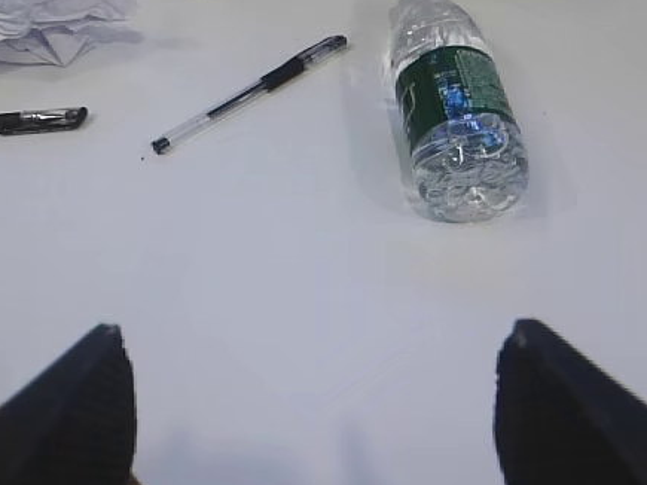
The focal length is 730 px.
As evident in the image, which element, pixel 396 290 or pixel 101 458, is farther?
pixel 396 290

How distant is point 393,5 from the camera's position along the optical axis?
50.4 centimetres

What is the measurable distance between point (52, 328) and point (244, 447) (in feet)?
0.37

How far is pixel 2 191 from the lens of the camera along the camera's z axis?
1.326ft

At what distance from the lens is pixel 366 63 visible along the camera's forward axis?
469mm

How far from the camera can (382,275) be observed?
375 mm

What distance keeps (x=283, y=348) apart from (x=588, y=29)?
31.3 cm

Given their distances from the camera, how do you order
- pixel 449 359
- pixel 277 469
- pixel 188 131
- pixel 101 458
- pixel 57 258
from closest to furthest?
1. pixel 101 458
2. pixel 277 469
3. pixel 449 359
4. pixel 57 258
5. pixel 188 131

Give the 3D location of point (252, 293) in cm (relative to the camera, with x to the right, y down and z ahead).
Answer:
(-3.6, 2.6, 36.9)

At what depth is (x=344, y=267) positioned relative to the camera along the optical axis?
1.240 feet

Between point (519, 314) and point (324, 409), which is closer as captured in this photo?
point (324, 409)

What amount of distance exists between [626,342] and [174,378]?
0.704ft

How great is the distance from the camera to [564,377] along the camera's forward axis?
0.10 m

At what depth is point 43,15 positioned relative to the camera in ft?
1.41

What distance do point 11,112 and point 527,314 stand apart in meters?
0.32

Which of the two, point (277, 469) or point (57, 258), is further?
point (57, 258)

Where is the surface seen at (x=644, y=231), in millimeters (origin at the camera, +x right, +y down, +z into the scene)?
(172, -6, 393)

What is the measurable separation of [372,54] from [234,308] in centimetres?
20.6

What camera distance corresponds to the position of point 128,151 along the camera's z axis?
1.386ft

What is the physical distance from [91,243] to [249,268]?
0.280ft

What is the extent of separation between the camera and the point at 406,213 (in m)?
0.40

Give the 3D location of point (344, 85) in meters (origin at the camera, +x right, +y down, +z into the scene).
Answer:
(0.013, -0.100, 0.457)

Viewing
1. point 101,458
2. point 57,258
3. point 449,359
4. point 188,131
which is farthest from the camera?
point 188,131
